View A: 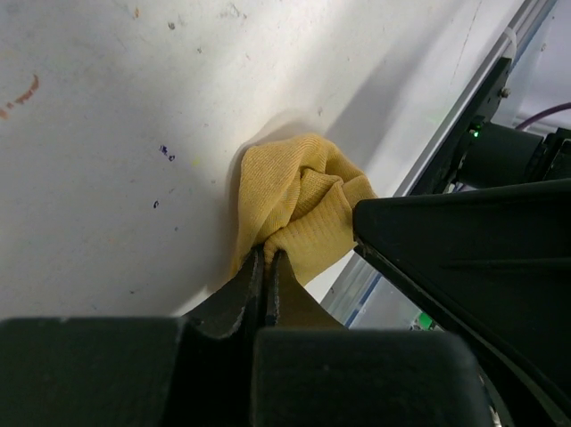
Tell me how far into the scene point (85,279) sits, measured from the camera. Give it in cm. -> ~9.7 centimeters.
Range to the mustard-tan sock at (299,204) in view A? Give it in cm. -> ~13.9 centimeters.
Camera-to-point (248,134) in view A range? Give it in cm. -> ~12.2 centimeters.
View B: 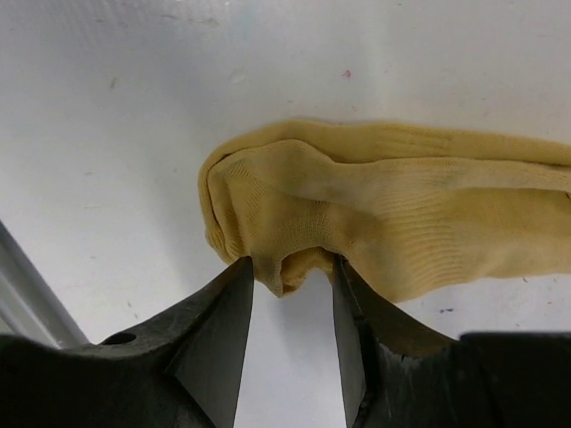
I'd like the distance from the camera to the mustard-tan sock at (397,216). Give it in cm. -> ~13.9 centimeters.
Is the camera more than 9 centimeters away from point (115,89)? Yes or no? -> Yes.
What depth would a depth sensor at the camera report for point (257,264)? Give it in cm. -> ~15.4 centimeters.
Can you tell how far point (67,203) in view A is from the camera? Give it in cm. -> ~8.4 centimeters.
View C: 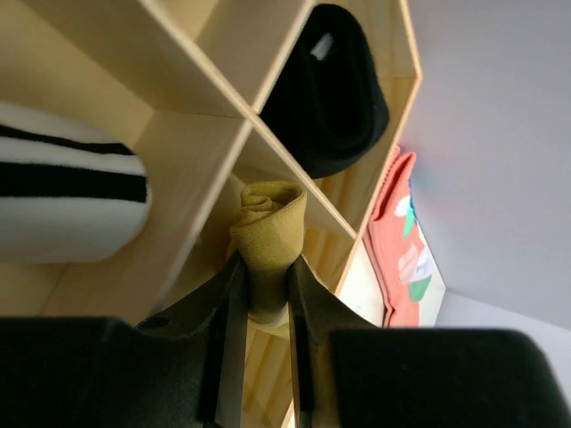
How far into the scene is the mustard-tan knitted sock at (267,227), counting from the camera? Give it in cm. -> ~11.8 centimeters.
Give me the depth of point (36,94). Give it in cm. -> ~9.9 centimeters.
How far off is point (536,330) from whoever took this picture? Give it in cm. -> ~72.3 centimeters.
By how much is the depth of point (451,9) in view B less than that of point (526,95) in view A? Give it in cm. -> 45.6 centimeters.
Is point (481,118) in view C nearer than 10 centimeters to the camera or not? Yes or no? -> No.
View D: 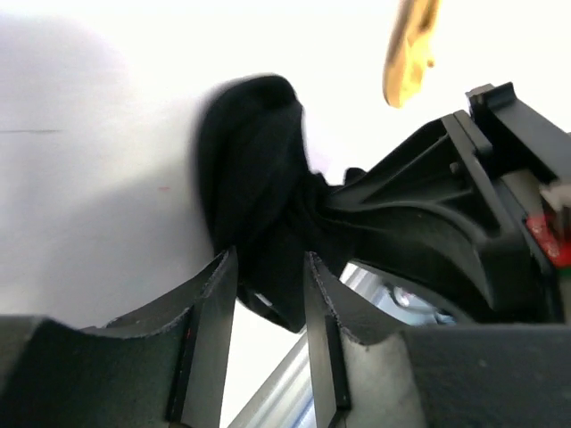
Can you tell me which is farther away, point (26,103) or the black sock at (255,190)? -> The black sock at (255,190).
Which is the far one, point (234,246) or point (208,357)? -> Point (234,246).
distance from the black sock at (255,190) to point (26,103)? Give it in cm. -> ~8.7 centimeters.
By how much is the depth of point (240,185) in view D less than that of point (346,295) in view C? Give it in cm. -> 17.0 centimeters.
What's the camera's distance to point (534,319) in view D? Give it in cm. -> ~9.4 centimeters.
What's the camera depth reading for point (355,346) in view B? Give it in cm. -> ~7.8 centimeters.
